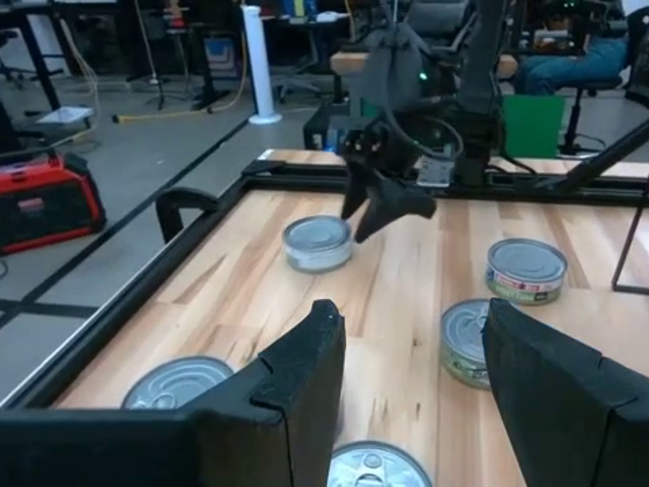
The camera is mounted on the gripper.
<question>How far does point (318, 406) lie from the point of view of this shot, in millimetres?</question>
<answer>76 mm, roughly.</answer>
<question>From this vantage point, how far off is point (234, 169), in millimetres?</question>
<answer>It's about 3053 mm away.</answer>
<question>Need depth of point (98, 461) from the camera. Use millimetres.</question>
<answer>The depth is 39 mm.</answer>
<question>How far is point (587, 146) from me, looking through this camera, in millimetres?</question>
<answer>Depth: 2846 mm.</answer>
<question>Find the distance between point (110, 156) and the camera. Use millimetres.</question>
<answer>3466 mm.</answer>
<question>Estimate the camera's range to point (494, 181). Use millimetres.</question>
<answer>I'd estimate 683 mm.</answer>
